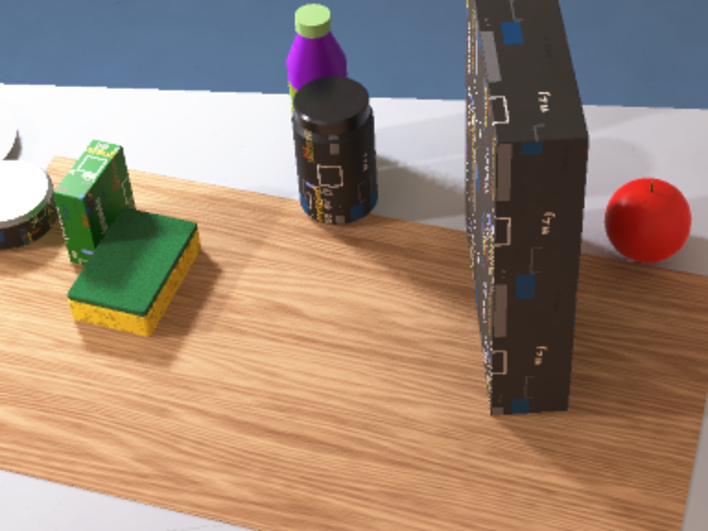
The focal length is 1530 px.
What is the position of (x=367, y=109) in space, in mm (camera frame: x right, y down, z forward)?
(11, -128, 1256)

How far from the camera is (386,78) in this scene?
256.5cm

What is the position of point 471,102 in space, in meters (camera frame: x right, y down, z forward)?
(0.090, -0.125, 1.165)

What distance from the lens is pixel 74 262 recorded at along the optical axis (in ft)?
4.288

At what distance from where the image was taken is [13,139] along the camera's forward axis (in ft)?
4.611

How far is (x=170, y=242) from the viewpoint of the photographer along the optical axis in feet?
4.188

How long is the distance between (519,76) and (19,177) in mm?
515

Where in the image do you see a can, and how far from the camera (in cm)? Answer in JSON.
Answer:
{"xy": [6, 205], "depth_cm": 131.2}

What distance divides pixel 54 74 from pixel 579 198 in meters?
1.759

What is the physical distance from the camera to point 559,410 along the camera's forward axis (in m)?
1.169

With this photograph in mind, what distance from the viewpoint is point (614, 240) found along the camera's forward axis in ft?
4.108

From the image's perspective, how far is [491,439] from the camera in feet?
3.790

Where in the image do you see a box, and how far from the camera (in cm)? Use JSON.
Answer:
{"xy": [93, 198], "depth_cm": 125.8}

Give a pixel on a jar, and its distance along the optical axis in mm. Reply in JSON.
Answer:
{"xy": [334, 150], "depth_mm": 1255}

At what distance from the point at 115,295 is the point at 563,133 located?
43.3 centimetres

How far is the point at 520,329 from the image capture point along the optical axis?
1099mm
